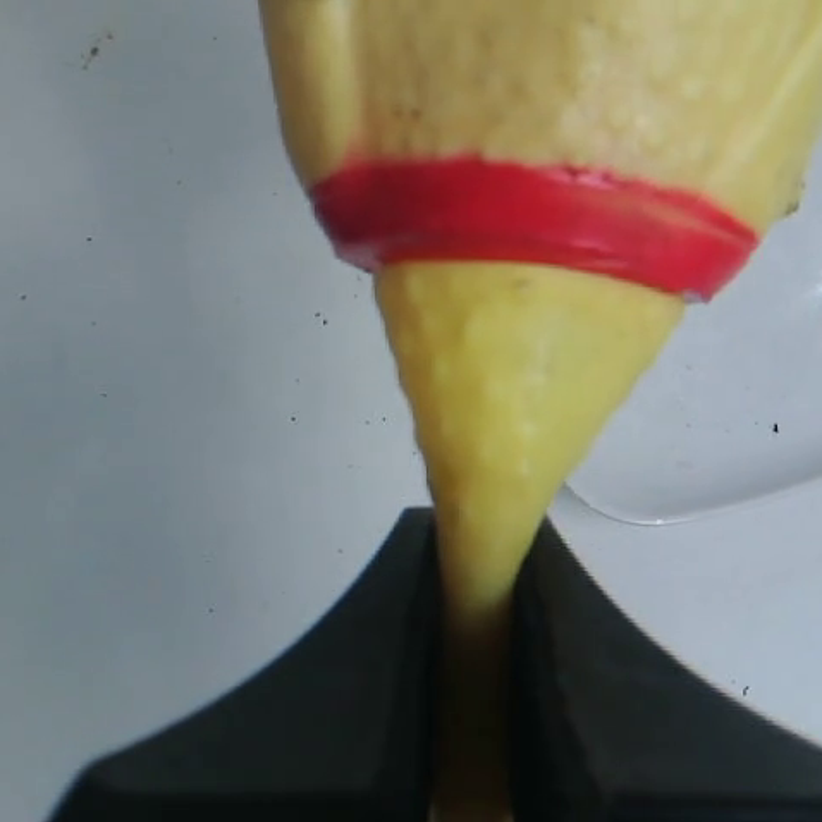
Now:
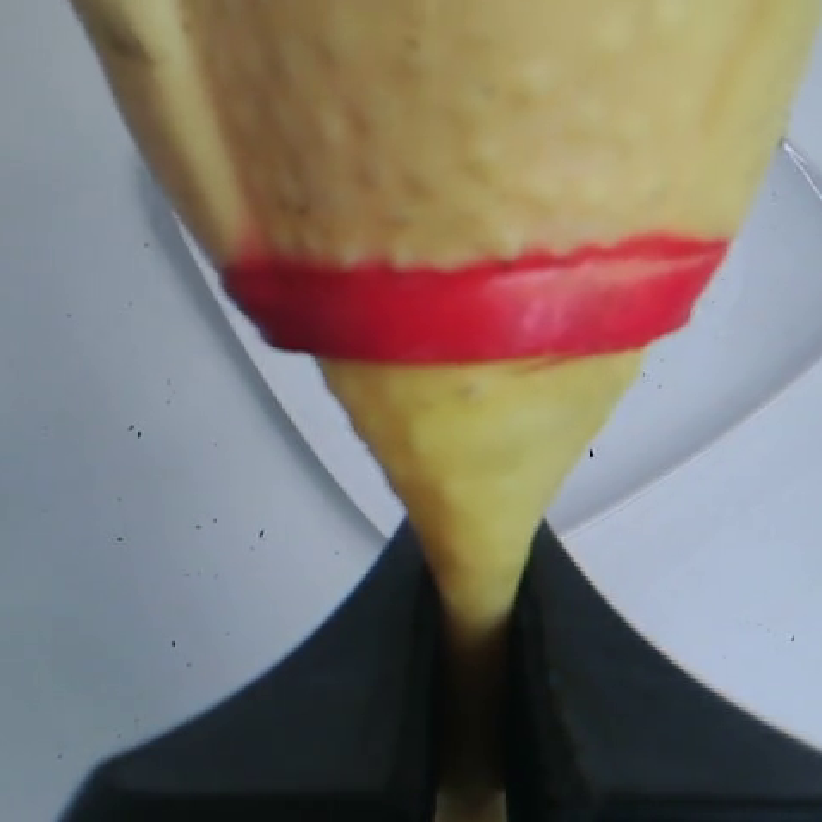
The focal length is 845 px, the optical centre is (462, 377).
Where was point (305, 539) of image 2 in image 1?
hidden
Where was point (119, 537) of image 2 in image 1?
[293, 417]
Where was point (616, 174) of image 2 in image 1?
moved
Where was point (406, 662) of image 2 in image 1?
on the gripper
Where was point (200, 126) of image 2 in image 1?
moved
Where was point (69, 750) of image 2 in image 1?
[220, 606]
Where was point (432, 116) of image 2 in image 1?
moved
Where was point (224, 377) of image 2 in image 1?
hidden
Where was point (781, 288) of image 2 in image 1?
out of view
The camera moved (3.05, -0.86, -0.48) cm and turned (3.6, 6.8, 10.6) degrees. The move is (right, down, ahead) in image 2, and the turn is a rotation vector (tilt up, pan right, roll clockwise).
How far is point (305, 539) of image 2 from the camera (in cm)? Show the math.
In image 1: hidden, so can't triangulate
Depth ≈ 31.7 cm
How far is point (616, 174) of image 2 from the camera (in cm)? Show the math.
In image 1: it moved, so can't triangulate
Depth ≈ 7.1 cm
